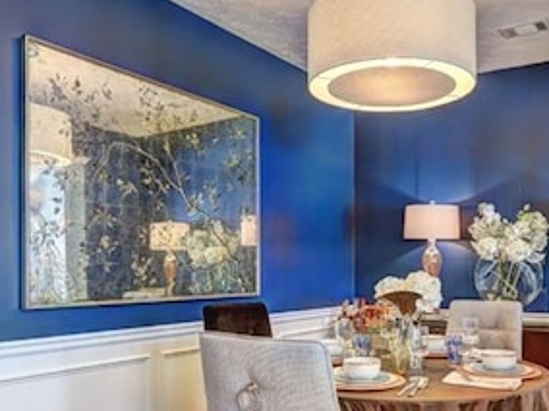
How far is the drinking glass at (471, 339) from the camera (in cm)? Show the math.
Edge pixels: (469, 317), (470, 359)
Actual size ≈ 19.4 cm
Size in the image = √((470 - 469)² + (359 - 317)²) = 42 px
Focal length ≈ 560 px
Distance from the camera = focal length × actual size / size in the image = 560 × 19.4 / 42 = 258.7 cm
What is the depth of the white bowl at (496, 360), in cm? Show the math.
Edge pixels: (478, 359), (518, 359)
Actual size ≈ 16.3 cm
Size in the image = 518 - 478 = 40 px
Distance from the camera = focal length × actual size / size in the image = 560 × 16.3 / 40 = 228.2 cm
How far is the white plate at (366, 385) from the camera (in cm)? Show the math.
Edge pixels: (335, 383), (404, 380)
Actual size ≈ 25.2 cm
Size in the image = √((404 - 335)² + (383 - 380)²) = 69 px
Distance from the camera = focal length × actual size / size in the image = 560 × 25.2 / 69 = 204.5 cm
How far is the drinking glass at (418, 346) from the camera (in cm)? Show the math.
Edge pixels: (416, 323), (416, 374)
Actual size ≈ 22.0 cm
Size in the image = 374 - 323 = 51 px
Distance from the camera = focal length × actual size / size in the image = 560 × 22.0 / 51 = 241.6 cm
